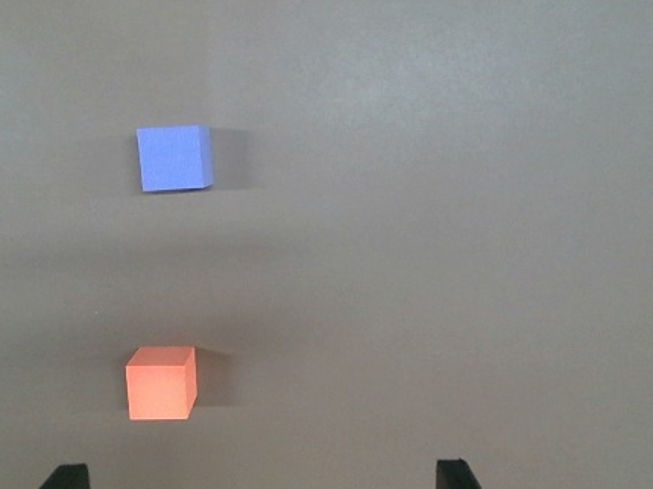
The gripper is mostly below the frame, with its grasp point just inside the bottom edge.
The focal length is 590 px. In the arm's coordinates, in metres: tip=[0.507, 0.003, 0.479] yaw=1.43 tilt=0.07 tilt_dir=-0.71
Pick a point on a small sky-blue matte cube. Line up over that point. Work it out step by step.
Small sky-blue matte cube: at (175, 152)
Where the gripper would land: (305, 235)
Offset right in the picture ≈ -0.123 m
Offset up in the picture ≈ 0.090 m
Picture right, in the arm's axes = (cos(yaw), sin(yaw)) = (cos(1.43), sin(1.43)) = (0.140, 0.990)
Picture up, in the arm's axes = (-sin(yaw), cos(yaw)) = (-0.990, 0.140)
Move = offset right × picture right + offset up × picture up = -0.123 × (0.140, 0.990) + 0.090 × (-0.990, 0.140) = (-0.106, -0.109) m
New position = tip + move = (0.507, 0.003) + (-0.106, -0.109) = (0.401, -0.106) m
Distance to move = √((-0.106)² + (-0.109)²) = 0.152 m
Lined up before moving (within 0.02 m)? 0.152 ≥ 0.02, so no
